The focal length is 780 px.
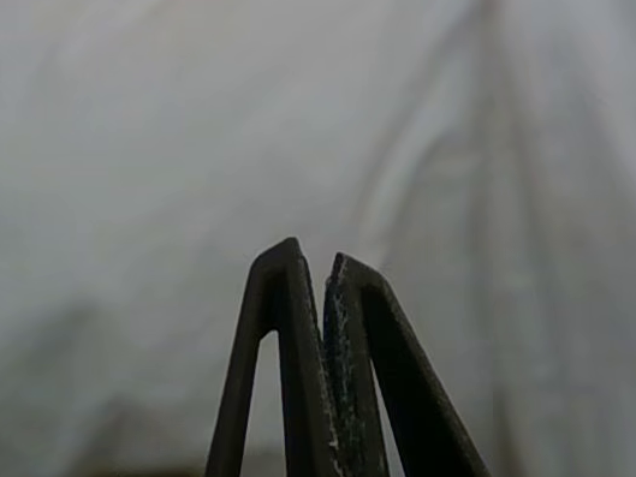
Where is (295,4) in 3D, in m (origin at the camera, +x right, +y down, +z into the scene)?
(-0.011, -0.105, 0.364)

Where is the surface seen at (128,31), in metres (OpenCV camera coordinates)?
(-0.088, -0.094, 0.365)

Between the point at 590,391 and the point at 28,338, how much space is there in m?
0.245

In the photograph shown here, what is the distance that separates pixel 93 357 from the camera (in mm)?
340

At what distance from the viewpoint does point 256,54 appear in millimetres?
352

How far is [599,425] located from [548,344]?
40mm

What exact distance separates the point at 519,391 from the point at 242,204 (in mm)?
148

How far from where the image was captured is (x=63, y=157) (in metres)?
0.341

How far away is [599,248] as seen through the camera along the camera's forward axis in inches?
12.55

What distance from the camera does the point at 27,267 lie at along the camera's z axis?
33.5 centimetres

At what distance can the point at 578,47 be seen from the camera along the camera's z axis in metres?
0.322

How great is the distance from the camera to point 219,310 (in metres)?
0.340

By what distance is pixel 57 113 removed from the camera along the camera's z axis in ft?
1.143

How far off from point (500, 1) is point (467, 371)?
0.164 metres

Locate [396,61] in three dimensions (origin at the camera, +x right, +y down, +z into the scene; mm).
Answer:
(33, -76, 351)

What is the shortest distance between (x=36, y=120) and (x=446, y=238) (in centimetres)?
19.0

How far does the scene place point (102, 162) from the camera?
340mm

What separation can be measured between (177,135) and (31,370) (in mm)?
127
